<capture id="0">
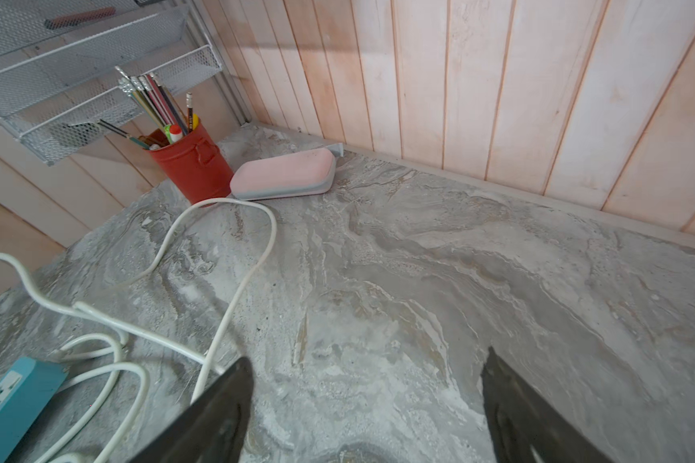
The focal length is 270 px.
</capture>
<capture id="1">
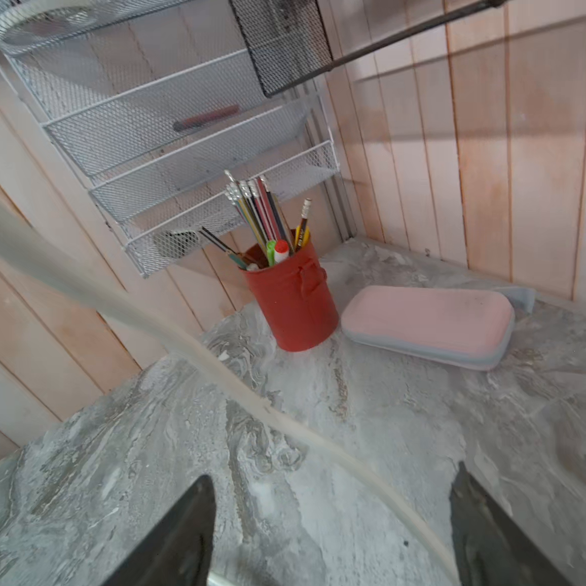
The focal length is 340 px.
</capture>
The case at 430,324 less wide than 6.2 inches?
Yes.
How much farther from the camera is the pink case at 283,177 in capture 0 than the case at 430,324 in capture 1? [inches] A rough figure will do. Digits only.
4
